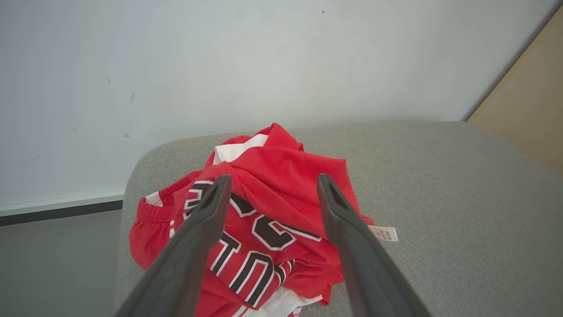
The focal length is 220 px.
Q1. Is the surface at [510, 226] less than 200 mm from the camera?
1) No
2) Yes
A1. 1)

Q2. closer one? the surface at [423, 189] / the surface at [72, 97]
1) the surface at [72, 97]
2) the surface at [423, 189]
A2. 2)

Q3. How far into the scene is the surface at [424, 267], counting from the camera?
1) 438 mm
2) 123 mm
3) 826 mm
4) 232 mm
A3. 4)

